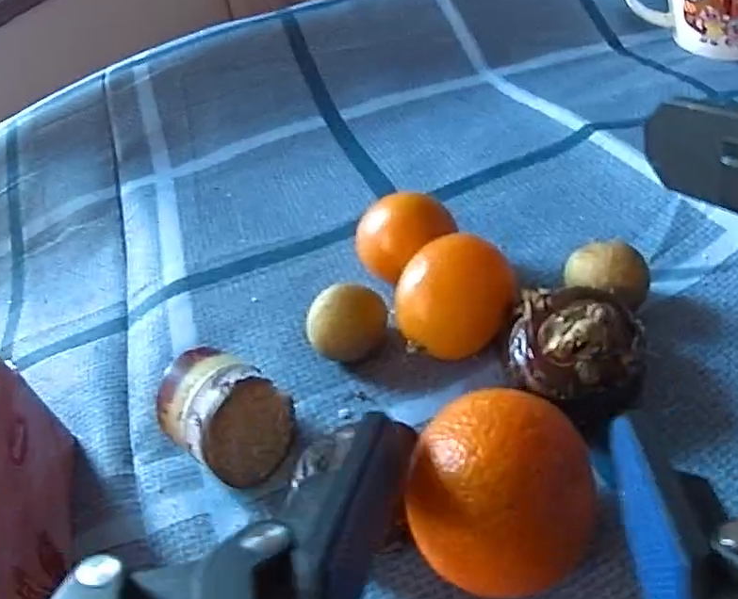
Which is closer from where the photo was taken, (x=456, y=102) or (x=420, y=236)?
(x=420, y=236)

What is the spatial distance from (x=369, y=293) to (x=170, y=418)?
76mm

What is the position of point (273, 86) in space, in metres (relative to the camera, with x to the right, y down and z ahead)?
(-0.063, -0.129, 0.337)

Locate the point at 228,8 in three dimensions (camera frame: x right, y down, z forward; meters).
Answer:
(-0.639, -1.173, 2.135)

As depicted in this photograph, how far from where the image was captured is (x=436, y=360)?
18.5cm

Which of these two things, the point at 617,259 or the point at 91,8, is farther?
the point at 91,8

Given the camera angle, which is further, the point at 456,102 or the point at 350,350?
the point at 456,102

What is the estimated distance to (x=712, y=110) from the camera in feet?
0.266

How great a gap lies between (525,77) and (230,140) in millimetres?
184

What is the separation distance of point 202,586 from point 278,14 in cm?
36.7

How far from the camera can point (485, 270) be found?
17.1cm

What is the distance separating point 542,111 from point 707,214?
123 mm

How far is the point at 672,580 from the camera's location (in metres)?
0.065

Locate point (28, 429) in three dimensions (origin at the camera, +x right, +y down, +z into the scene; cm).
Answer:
(-11.8, 4.3, 16.8)

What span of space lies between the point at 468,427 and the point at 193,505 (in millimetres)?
98

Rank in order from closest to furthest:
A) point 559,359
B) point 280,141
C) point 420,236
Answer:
point 559,359 → point 420,236 → point 280,141

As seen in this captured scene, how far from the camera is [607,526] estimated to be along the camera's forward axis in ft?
0.428

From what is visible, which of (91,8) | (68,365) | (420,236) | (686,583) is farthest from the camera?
(91,8)

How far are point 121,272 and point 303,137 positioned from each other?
0.126 meters

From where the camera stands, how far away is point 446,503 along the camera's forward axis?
0.108 metres

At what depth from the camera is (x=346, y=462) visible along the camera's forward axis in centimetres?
10.5

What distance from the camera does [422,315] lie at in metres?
0.172

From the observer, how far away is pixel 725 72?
30.2 centimetres
